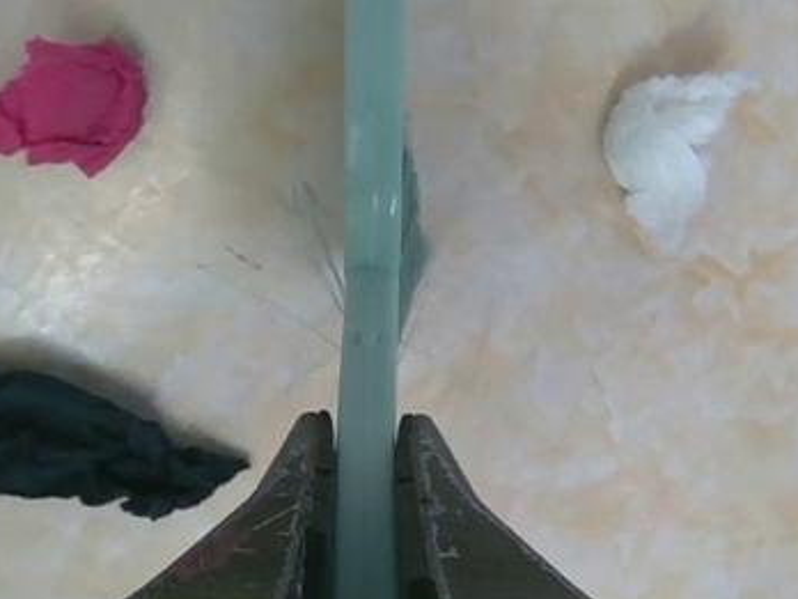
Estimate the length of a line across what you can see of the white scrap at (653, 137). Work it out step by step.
Actual size ≈ 3.0 cm
Opposite edges: (610, 117), (703, 161)
Apparent size = √((703 − 610)² + (161 − 117)²) = 103 px
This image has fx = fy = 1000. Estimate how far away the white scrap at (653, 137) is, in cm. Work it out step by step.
Distance = focal length × actual size ÷ apparent size = 1000 × 3.0 ÷ 103 = 29.1 cm
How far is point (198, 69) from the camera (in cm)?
25.3
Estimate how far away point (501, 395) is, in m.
0.33
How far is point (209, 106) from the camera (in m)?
0.26
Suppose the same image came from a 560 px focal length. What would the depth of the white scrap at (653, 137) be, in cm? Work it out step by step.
Distance = focal length × actual size ÷ apparent size = 560 × 3.0 ÷ 103 = 16.3 cm
